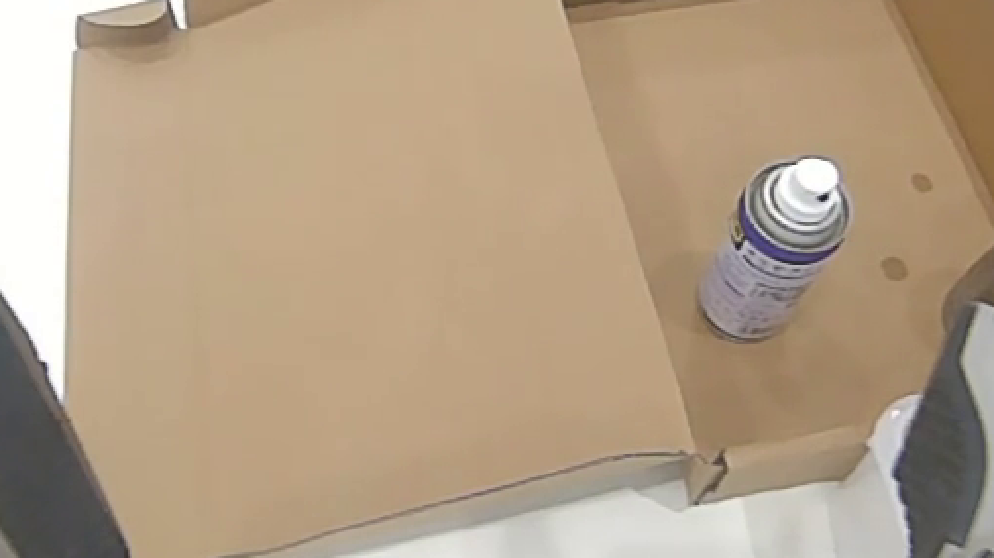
For a two-finger grasp, how wide is the spray can in inches? Number only.
1.5
